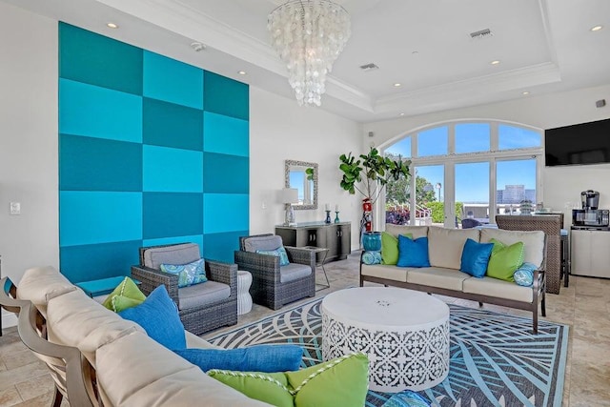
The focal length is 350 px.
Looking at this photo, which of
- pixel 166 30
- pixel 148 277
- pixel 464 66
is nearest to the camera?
pixel 148 277

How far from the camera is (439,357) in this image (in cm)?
242

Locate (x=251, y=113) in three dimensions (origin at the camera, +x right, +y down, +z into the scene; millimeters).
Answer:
(-904, -1504, 5824)

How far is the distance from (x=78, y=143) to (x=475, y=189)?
702 cm

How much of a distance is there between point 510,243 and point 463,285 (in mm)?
759

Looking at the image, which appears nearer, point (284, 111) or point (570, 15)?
point (570, 15)

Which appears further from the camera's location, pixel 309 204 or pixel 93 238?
pixel 309 204

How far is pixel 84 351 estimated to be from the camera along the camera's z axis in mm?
972

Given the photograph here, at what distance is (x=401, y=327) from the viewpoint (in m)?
2.31

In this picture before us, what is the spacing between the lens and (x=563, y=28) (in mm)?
3783

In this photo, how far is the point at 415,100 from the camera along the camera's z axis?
7.12 m

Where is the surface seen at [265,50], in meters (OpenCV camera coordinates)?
(-0.56, -2.16, 4.91)

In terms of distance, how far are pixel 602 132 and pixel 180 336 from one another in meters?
6.36

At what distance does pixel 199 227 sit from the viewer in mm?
5039

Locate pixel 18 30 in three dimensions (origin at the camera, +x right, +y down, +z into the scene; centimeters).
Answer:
(-287, -173, 348)

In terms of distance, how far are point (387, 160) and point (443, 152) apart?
1242 millimetres

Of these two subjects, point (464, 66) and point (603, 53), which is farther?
point (464, 66)

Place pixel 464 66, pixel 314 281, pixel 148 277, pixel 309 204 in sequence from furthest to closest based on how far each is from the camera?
pixel 309 204 → pixel 464 66 → pixel 314 281 → pixel 148 277

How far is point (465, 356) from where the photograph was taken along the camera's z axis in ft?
9.21

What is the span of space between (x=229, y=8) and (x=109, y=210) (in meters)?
2.70

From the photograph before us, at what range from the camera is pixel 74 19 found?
3662 mm

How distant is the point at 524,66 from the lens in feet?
18.5

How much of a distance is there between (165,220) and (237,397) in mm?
4330
